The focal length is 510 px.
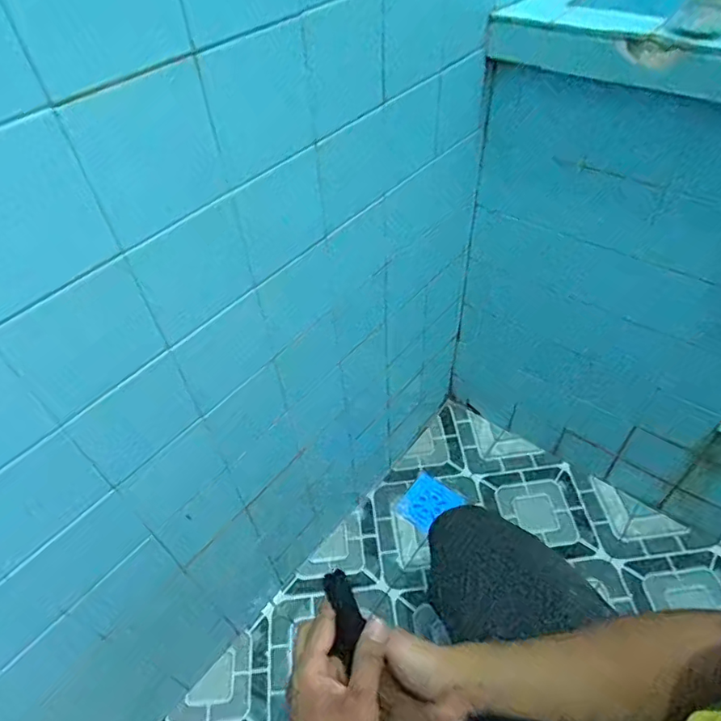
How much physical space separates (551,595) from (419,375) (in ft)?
1.61

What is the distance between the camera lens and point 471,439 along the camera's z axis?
115.0cm

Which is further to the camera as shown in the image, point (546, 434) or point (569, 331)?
point (546, 434)

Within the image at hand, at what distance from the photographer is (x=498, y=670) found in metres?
0.48

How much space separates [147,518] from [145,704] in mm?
295

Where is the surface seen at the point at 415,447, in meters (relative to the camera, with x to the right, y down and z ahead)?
(0.120, 0.191, 1.123)

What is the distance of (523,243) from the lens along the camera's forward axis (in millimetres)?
832

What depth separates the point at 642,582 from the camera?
2.997ft

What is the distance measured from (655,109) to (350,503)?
81.6 cm

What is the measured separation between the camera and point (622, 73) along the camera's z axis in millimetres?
558

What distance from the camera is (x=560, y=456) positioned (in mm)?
1074

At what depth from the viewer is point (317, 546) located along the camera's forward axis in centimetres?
99.5

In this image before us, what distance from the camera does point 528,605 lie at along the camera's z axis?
0.75m

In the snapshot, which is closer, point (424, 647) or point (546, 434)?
point (424, 647)

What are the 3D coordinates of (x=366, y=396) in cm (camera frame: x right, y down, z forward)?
(1.3, 7.6, 108.5)

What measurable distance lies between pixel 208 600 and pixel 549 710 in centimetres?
65.8

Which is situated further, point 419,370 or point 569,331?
point 419,370

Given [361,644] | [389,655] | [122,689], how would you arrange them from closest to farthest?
[361,644] → [389,655] → [122,689]

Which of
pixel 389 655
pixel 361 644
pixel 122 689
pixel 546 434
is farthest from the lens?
pixel 546 434

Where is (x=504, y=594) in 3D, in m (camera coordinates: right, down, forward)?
(0.215, 0.349, 0.763)

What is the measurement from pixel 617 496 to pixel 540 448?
0.559ft

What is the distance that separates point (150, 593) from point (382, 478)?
18.86 inches

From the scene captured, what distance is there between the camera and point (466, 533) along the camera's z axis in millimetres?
789
